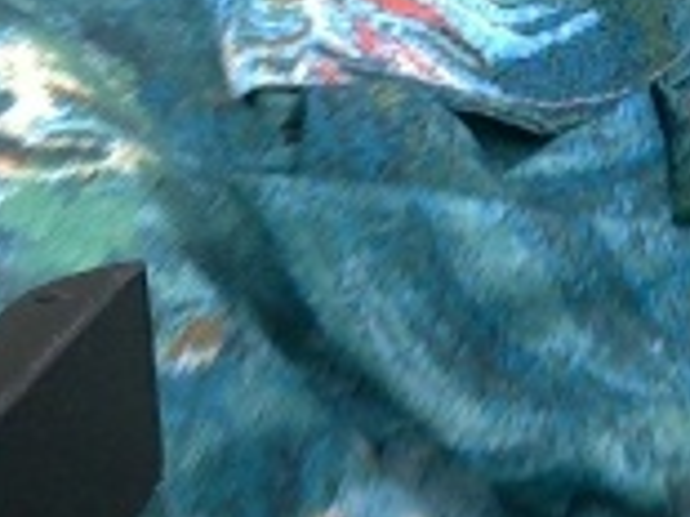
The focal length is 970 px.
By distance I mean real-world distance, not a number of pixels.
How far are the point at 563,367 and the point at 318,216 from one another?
0.04 meters

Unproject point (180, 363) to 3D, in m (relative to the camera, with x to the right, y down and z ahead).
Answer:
(-0.019, 0.012, 0.117)

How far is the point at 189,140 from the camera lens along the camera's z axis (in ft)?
0.51

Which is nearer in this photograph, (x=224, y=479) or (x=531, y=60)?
(x=224, y=479)

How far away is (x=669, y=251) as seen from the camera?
137mm

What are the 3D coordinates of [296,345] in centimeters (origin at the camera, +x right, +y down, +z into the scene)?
(-0.6, 1.2, 13.5)

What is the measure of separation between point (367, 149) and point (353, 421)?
43mm

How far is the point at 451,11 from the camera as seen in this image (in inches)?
6.48

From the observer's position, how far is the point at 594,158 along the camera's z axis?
0.15m

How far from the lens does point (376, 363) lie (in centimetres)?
13.2

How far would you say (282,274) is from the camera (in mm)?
138

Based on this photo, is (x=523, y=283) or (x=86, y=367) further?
(x=523, y=283)

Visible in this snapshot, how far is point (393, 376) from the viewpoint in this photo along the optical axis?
13.1 centimetres

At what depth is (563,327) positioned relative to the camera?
0.435 ft

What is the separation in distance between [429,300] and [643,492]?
0.125ft

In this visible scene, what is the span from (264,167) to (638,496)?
7.4cm

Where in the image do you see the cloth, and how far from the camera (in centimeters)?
(514, 162), 15.3 centimeters
